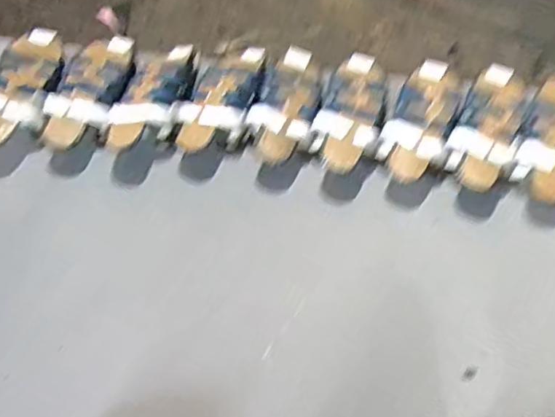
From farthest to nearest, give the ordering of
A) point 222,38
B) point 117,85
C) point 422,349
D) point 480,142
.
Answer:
point 222,38 > point 117,85 > point 480,142 > point 422,349

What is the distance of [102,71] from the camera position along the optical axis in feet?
2.933

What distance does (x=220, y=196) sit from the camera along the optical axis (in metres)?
0.866

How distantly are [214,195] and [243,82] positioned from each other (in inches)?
7.09

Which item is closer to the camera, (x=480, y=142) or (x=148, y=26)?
(x=480, y=142)

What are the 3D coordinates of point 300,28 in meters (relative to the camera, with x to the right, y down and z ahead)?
(0.042, -0.329, 1.039)

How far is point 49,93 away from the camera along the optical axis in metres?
0.870

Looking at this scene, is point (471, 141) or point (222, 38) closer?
point (471, 141)

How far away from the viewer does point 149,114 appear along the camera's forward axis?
2.794 feet

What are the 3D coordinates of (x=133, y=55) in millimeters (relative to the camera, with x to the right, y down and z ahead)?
(-230, -246, 926)

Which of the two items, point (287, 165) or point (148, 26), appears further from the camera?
point (148, 26)

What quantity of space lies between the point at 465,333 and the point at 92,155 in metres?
0.600

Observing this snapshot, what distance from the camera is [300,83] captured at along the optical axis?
0.889m

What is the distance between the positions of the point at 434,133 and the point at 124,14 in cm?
61.7

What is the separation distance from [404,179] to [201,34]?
468 millimetres

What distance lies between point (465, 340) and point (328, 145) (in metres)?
0.334

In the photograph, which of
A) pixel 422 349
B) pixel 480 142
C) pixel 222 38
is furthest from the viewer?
pixel 222 38

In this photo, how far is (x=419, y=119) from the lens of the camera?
0.839 meters

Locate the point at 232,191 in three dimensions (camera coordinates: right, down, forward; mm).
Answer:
(-67, -26, 859)

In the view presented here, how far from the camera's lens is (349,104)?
0.853m

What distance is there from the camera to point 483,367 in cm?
70.4

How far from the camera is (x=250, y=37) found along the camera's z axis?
1019mm

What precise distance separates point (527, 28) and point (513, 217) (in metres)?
0.416
